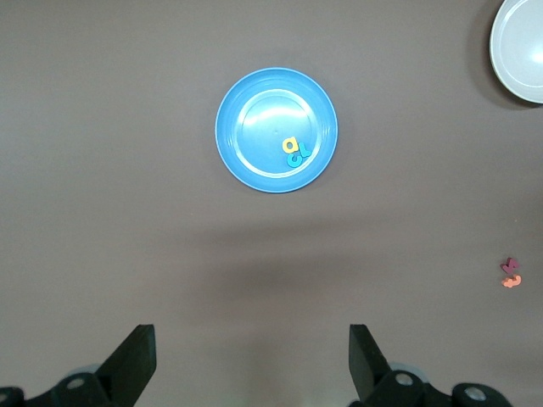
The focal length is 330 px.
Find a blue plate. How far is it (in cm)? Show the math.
Location: (276, 125)
Edges: (233, 86), (320, 173)
Apparent size = sqrt((320 - 233)^2 + (173 - 86)^2) = 123 px
Actual size: about 19.8 cm
Distance = focal length * actual size / apparent size = 330 * 19.8 / 123 = 53.1 cm
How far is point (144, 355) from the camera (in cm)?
13.7
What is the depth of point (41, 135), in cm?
55.8
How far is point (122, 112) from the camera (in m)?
0.549
